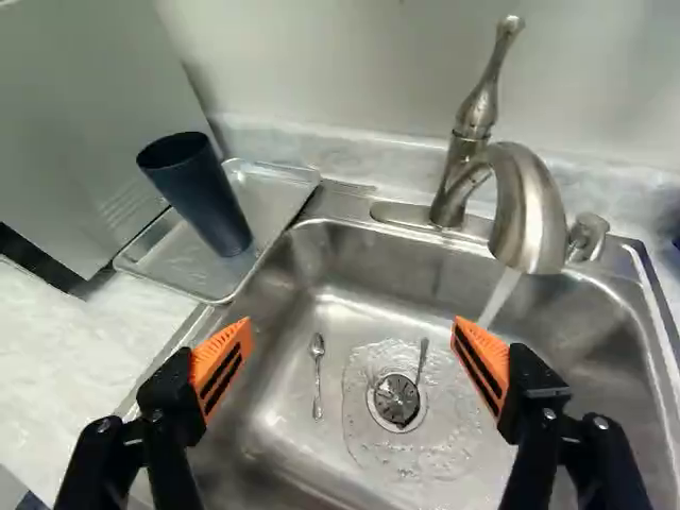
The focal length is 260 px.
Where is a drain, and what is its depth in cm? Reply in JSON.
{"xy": [395, 403], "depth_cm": 48.3}
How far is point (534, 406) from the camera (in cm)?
10.9
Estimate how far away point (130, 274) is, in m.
0.394
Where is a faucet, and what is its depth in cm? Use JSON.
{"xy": [527, 239], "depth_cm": 17.8}
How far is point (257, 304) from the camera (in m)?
0.423
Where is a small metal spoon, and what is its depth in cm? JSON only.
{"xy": [317, 345], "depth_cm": 53.7}
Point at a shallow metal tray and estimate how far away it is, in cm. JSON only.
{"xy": [168, 255], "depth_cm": 42.3}
